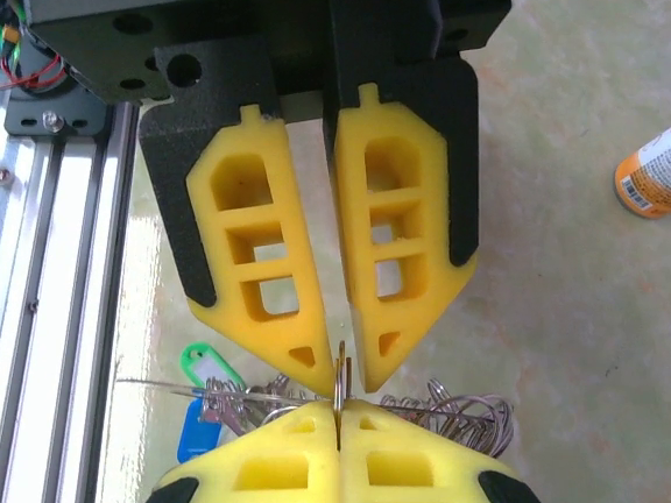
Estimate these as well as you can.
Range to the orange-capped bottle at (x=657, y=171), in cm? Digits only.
32

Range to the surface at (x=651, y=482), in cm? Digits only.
30

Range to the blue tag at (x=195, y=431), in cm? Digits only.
27

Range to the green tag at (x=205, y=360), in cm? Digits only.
29

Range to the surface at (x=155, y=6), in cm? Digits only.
8

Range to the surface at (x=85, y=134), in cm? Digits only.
32

